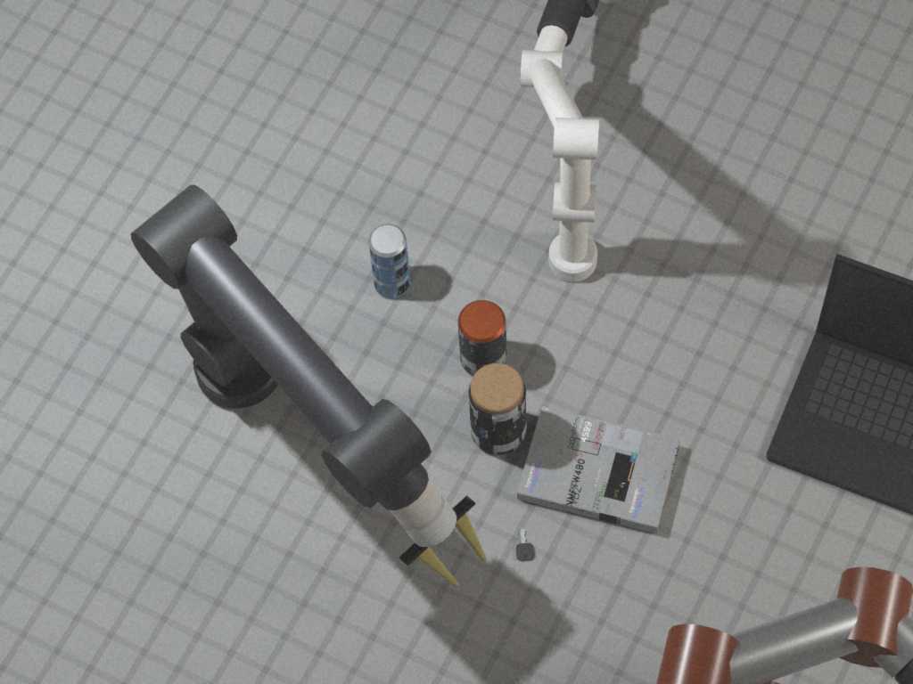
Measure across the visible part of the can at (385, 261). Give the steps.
Actual span: about 5.1 cm
Endpoints: (371, 263), (407, 259)
Span in the image = sqrt((407 - 371)^2 + (263 - 259)^2) = 36 px
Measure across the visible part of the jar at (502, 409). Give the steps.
Actual span: about 7.4 cm
Endpoints: (470, 409), (525, 409)
Span in the image = 525 - 470 = 55 px
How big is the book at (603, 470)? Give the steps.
Actual span: about 19.7 cm
Endpoints: (529, 452), (668, 486)
Span in the image = sqrt((668 - 529)^2 + (486 - 452)^2) = 143 px
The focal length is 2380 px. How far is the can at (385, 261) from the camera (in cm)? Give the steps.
Distance from the camera = focal length * actual span / span in the image = 2380 * 5.1 / 36 = 337.2 cm
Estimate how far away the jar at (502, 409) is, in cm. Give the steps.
Distance from the camera = focal length * actual span / span in the image = 2380 * 7.4 / 55 = 320.2 cm
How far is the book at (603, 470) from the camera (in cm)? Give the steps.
Distance from the camera = focal length * actual span / span in the image = 2380 * 19.7 / 143 = 327.9 cm
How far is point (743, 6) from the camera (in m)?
3.629
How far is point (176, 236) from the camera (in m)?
3.063
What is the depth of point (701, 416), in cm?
333.1
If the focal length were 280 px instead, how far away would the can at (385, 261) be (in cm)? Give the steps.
Distance from the camera = focal length * actual span / span in the image = 280 * 5.1 / 36 = 39.7 cm
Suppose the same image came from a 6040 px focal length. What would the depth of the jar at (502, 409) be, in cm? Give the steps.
Distance from the camera = focal length * actual span / span in the image = 6040 * 7.4 / 55 = 812.7 cm
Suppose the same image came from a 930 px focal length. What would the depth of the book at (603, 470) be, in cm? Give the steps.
Distance from the camera = focal length * actual span / span in the image = 930 * 19.7 / 143 = 128.1 cm
